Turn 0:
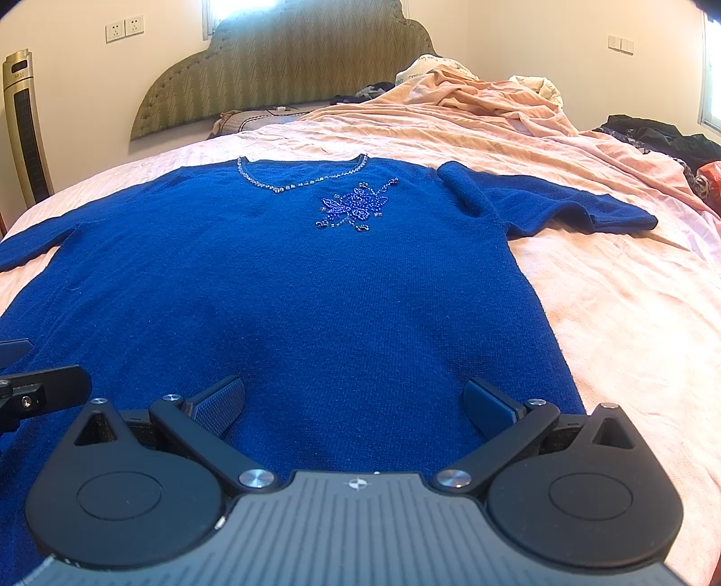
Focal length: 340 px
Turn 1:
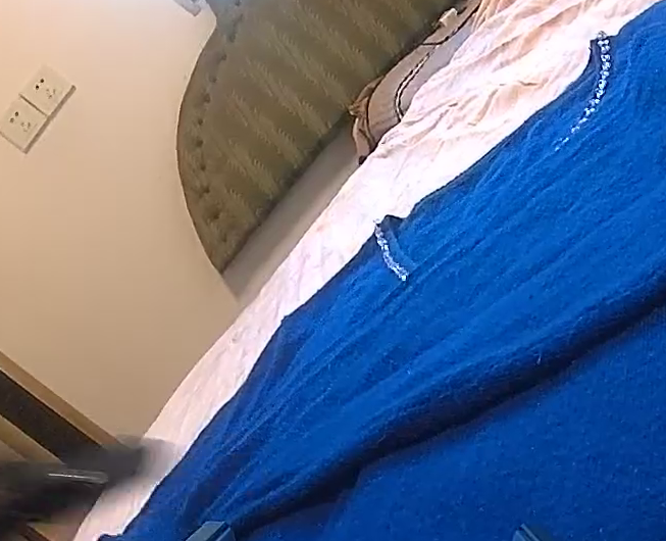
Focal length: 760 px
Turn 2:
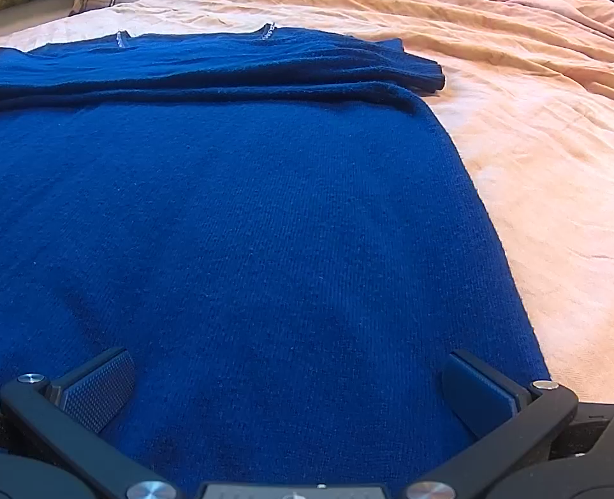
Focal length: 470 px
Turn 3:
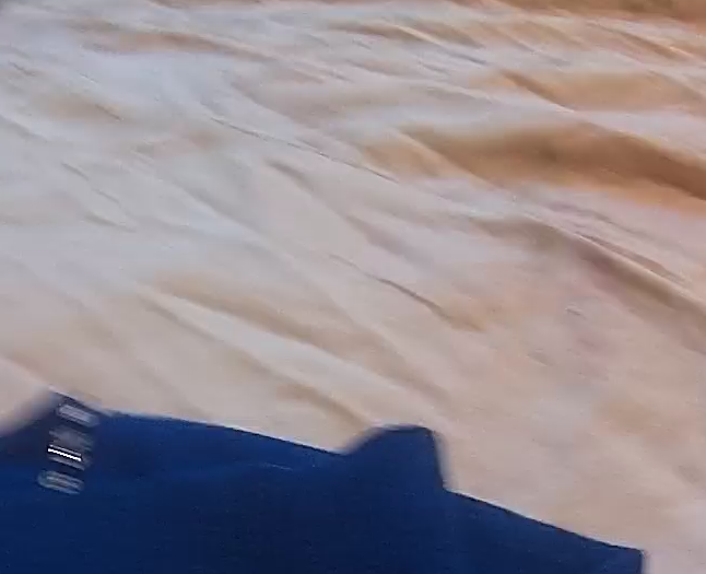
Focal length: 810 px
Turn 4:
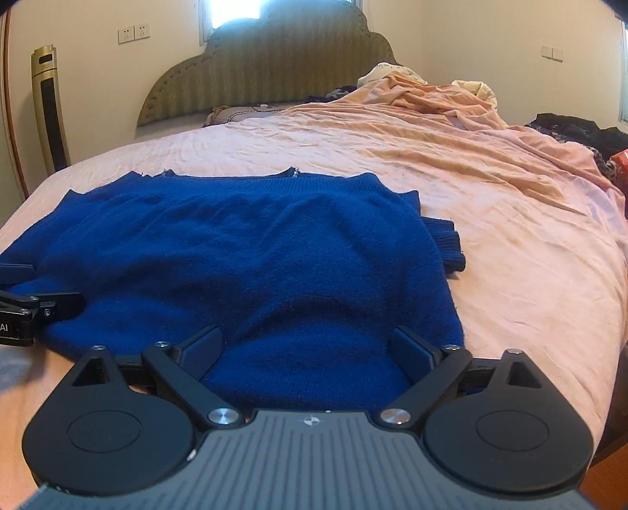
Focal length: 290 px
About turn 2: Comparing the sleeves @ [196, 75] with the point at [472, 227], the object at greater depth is the sleeves @ [196, 75].
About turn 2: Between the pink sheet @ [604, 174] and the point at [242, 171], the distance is 21.3 cm.
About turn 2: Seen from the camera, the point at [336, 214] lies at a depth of 19.8 cm.
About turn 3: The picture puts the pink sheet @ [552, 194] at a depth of 26.1 cm.
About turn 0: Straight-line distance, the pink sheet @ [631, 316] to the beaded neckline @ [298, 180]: 33.5 cm.
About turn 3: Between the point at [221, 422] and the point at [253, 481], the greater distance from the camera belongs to the point at [221, 422].
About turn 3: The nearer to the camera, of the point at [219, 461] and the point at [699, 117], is the point at [219, 461].
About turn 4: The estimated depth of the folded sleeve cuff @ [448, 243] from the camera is 18.9 cm.
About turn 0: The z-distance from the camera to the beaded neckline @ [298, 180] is 33.8 cm.
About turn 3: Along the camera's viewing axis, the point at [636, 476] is 16.8 cm out.
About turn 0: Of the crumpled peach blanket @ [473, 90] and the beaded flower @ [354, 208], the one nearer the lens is the beaded flower.
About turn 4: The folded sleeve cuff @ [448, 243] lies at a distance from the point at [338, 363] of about 11.9 cm.
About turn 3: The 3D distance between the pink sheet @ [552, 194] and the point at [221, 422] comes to 13.2 cm.
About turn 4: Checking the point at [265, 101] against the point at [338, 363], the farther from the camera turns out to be the point at [265, 101].
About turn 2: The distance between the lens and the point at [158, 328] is 14.7 cm.
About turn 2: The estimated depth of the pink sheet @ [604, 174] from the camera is 24.5 cm.
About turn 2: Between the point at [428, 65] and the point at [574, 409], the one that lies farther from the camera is the point at [428, 65].
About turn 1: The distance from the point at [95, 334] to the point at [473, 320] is 133.2 cm.
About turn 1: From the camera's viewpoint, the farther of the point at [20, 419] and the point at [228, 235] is the point at [228, 235].
